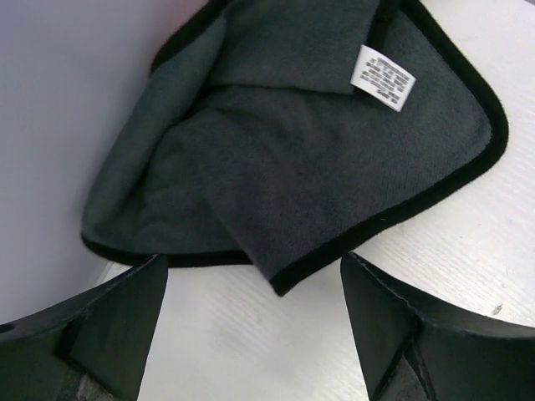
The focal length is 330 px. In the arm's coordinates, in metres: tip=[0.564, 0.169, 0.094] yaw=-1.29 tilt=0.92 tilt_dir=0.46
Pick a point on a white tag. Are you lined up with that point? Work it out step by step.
White tag: at (382, 77)
Spot straight below the gripper: (275, 248)
Error right in the image ≈ 0.061 m
Error up in the image ≈ 0.092 m
Image right, in the arm's axes = (cos(yaw), sin(yaw)) = (cos(-1.29), sin(-1.29)) = (0.277, -0.961)
Image up, in the arm's axes = (-sin(yaw), cos(yaw)) = (0.961, 0.277)
Move = error right × image right + error up × image up = 0.061 × (0.277, -0.961) + 0.092 × (0.961, 0.277) = (0.105, -0.033) m
Target = tip + move = (0.564, 0.169) + (0.105, -0.033) = (0.669, 0.136) m
Distance to move = √(0.105² + (-0.033)²) = 0.110 m
Lined up (within 0.02 m)? 0.110 ≥ 0.02, so no
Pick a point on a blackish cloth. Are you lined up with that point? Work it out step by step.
Blackish cloth: at (309, 159)
Spot straight below the gripper: (275, 248)
Error right in the image ≈ 0.020 m
Error up in the image ≈ 0.052 m
Image right, in the arm's axes = (cos(yaw), sin(yaw)) = (cos(-1.29), sin(-1.29)) = (0.277, -0.961)
Image up, in the arm's axes = (-sin(yaw), cos(yaw)) = (0.961, 0.277)
Move = error right × image right + error up × image up = 0.020 × (0.277, -0.961) + 0.052 × (0.961, 0.277) = (0.056, -0.005) m
Target = tip + move = (0.564, 0.169) + (0.056, -0.005) = (0.620, 0.164) m
Distance to move = √(0.056² + (-0.005)²) = 0.056 m
Lined up (within 0.02 m)? 0.056 ≥ 0.02, so no
